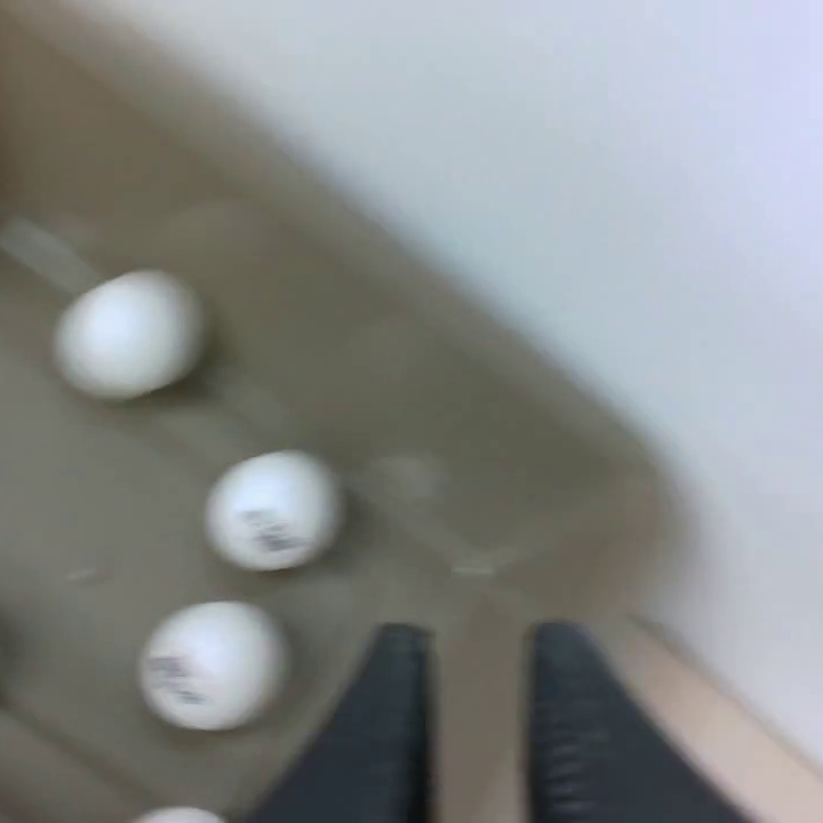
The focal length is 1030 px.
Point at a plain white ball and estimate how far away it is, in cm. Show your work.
Location: (133, 327)
Endpoints: (108, 282), (152, 391)
Size in pixels = sqrt((152 - 108)**2 + (391 - 282)**2) = 118 px
Actual size ~ 4.0 cm
Distance from the camera = focal length * actual size / size in pixels = 1030 * 4.0 / 118 = 34.9 cm
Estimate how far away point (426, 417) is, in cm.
36.3
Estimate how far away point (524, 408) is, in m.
0.34
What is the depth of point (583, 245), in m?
0.31
